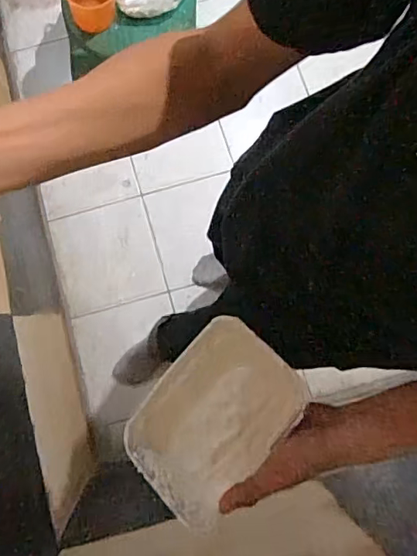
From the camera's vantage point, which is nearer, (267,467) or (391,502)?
(267,467)

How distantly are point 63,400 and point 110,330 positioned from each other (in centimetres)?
27.8

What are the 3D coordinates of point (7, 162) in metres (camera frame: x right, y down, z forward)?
(-0.126, -0.072, 0.287)

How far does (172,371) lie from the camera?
1.721 ft

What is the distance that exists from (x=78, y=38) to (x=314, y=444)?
3.606ft

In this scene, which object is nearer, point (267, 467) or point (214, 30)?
point (214, 30)

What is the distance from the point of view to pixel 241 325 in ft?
1.701

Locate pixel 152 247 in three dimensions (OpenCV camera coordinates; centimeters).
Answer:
(-16.6, -9.5, 141.0)

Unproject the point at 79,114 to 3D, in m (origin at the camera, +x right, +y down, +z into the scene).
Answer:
(-0.089, -0.114, 0.318)

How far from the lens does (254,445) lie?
1.761ft

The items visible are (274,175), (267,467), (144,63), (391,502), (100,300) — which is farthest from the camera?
(100,300)

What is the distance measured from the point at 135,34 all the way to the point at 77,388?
928 millimetres

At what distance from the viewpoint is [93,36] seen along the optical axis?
1.177 meters

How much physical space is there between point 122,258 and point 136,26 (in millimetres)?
648

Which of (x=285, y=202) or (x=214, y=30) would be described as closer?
(x=214, y=30)

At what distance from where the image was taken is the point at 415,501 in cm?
67.5

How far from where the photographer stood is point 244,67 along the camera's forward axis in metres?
0.373

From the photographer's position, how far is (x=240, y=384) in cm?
53.3

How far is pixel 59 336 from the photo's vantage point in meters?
1.238

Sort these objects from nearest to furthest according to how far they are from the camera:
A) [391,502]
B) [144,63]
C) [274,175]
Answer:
[144,63]
[274,175]
[391,502]

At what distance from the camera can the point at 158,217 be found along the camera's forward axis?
1393 millimetres

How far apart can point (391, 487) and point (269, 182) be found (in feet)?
1.321

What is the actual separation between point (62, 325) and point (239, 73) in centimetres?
101.7
